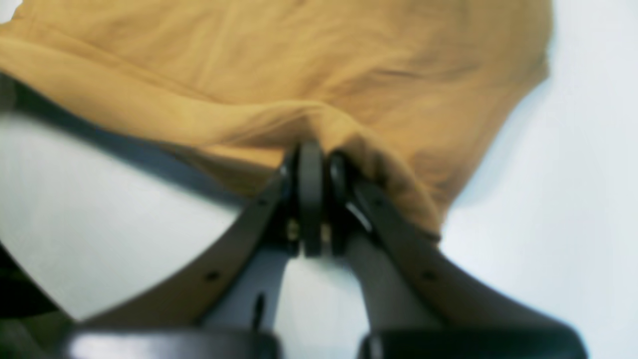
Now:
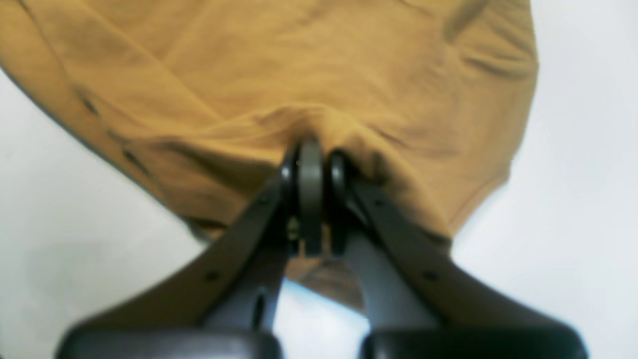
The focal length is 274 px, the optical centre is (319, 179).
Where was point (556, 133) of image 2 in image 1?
[602, 28]
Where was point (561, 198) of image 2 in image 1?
[627, 97]
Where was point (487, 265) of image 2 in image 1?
[542, 188]
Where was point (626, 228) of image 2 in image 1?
out of view
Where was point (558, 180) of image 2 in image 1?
[618, 78]
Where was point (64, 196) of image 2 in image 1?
[155, 188]
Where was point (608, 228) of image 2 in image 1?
out of view
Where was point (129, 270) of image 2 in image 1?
[203, 237]
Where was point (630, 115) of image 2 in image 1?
out of view
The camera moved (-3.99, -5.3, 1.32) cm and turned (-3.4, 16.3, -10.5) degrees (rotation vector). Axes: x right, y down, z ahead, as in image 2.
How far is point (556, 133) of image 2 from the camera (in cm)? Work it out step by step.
In image 1: (602, 28)
Lens distortion: too large to triangulate
Depth ~ 24.1 cm
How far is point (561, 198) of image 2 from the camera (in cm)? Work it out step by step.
In image 1: (627, 97)
Lens distortion: too large to triangulate
Depth ~ 23.5 cm
